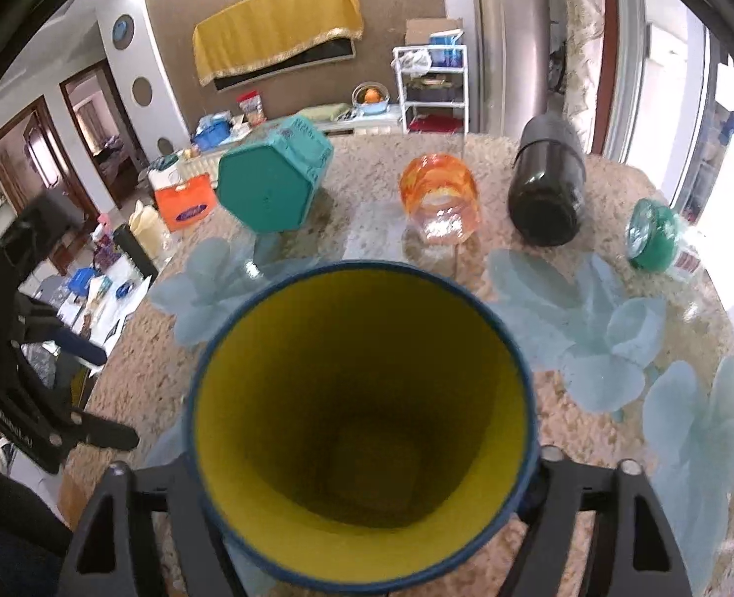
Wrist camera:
From the camera, how far is the cup located at 361,422? (in cm) Roughly is fine. Digits only.
Answer: 15
Find the depth of the teal hexagonal box located at 272,184. (in cm) Roughly is fine. Digits only.
Answer: 26
How far into the scene is the dark bottle located at 550,189, counting from the camera? (in cm) Roughly is fine. Digits only.
Answer: 19
what's the real distance the dark bottle located at 550,189 to the cup located at 361,422
(in cm) Roughly is fine. Digits only.
Answer: 21
What's the depth to the surface at 184,133? (in cm) Roughly is fine. Digits only.
Answer: 198
